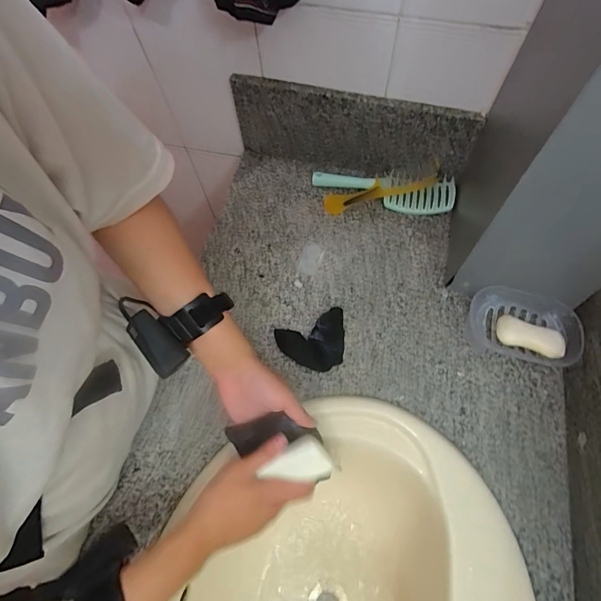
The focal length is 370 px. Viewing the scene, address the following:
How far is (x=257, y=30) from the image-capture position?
51.7cm

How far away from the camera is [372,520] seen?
560 mm

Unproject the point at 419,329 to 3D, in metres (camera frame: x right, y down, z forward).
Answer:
(0.186, 0.044, 0.567)

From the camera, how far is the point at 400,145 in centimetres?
62.1

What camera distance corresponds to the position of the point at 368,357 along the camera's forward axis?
0.554 metres

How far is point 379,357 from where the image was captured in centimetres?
55.3

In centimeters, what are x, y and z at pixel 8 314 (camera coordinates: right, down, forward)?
(-17.0, 0.7, 22.5)

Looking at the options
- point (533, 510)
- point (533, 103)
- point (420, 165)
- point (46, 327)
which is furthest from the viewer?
point (420, 165)

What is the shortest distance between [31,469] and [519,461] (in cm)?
53.7

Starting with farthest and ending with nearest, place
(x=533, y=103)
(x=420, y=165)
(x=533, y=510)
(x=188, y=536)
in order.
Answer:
(x=420, y=165), (x=533, y=103), (x=533, y=510), (x=188, y=536)

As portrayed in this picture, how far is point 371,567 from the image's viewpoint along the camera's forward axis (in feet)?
1.779

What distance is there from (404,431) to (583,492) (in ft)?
0.735

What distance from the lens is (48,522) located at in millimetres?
359

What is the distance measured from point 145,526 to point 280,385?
25.7 centimetres

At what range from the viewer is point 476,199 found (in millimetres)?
649

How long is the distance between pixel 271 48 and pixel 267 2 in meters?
0.110

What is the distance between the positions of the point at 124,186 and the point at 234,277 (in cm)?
29.4

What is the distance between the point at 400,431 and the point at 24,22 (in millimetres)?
528

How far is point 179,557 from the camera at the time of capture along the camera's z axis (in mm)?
362

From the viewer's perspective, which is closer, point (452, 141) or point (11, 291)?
point (11, 291)

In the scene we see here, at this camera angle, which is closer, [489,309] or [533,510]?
[533,510]

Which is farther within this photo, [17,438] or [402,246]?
[402,246]

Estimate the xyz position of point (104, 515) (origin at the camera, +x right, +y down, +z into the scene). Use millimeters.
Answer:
(-241, 266, 479)
